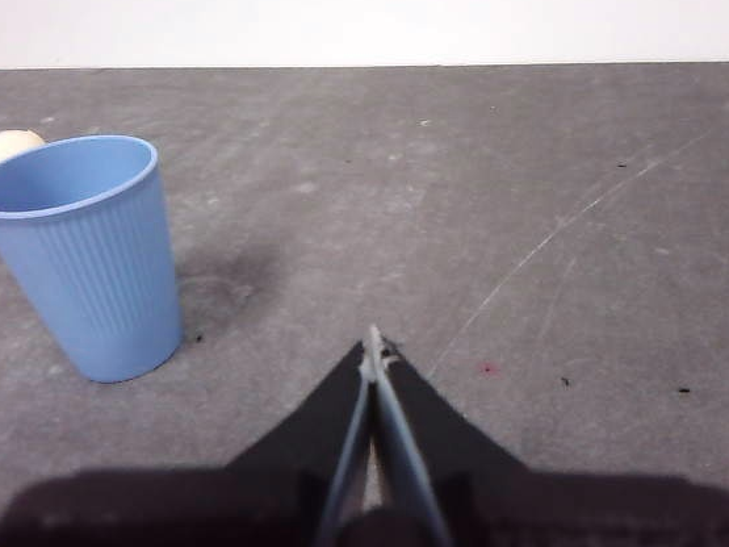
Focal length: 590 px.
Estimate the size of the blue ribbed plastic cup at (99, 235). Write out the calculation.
Physical size ≈ 12.2 cm
Endpoints: (42, 147), (173, 350)
Size in the image = sqrt((173 - 42)^2 + (350 - 147)^2) = 242 px
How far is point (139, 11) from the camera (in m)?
0.765
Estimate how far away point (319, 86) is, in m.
0.700
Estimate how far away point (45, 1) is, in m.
0.782
